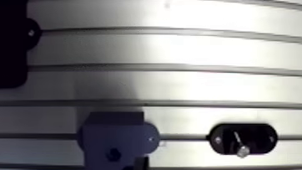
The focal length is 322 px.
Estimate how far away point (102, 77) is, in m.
0.432
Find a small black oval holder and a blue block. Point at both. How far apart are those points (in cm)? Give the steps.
Small black oval holder: pixel (264, 137), depth: about 44.2 cm
Blue block: pixel (112, 144), depth: about 38.5 cm
Offset in the image plane: about 20.3 cm
Depth offset = 44.2 - 38.5 = 5.7 cm
Straight-line distance = sqrt(offset in the image plane^2 + depth offset^2) = sqrt(20.3^2 + 5.7^2) = 21.1 cm
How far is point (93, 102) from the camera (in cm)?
44.4
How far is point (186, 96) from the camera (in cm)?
44.6
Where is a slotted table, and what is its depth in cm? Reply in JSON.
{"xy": [178, 49], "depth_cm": 42.9}
